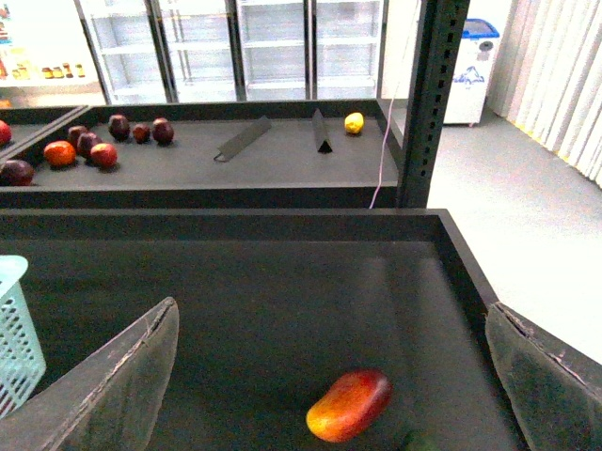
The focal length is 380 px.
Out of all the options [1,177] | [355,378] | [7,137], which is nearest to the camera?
[355,378]

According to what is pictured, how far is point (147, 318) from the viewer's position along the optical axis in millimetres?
87

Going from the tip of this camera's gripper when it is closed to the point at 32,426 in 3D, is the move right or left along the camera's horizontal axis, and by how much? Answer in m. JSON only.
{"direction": "left", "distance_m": 0.051}

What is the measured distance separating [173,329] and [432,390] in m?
0.508

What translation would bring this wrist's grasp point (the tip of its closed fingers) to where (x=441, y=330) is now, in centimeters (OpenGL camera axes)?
(22.3, -14.3, -51.5)

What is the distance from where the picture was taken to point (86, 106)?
153.5cm

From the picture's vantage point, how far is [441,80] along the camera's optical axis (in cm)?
65.5

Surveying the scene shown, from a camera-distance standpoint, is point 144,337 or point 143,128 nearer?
point 144,337

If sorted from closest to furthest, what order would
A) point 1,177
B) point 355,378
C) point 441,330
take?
point 355,378, point 441,330, point 1,177

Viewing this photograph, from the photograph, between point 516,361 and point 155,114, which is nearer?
point 516,361

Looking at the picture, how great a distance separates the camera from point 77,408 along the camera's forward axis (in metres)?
0.062

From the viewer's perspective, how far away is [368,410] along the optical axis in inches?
17.78

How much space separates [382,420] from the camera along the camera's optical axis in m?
0.474

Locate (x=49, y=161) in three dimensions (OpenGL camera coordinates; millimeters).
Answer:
(-792, 217, -1166)

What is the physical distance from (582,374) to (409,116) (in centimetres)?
70.9

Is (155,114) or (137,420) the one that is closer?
(137,420)

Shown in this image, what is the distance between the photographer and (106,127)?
1495mm

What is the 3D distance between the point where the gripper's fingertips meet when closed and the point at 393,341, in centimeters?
53.7

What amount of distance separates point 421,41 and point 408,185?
280mm

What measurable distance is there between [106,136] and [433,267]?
4.149ft

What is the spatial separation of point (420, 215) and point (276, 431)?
1.682 feet

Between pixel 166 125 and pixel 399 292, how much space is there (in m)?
1.026

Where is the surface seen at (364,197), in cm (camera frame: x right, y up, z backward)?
(14.9, 7.6, -88.8)

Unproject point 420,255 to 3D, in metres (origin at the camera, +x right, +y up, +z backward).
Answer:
(0.247, -0.052, -0.774)

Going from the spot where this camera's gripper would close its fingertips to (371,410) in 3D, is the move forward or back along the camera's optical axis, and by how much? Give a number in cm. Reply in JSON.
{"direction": "forward", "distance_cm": 35.4}

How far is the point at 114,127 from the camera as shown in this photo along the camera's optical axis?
1.356 m

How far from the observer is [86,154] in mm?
1215
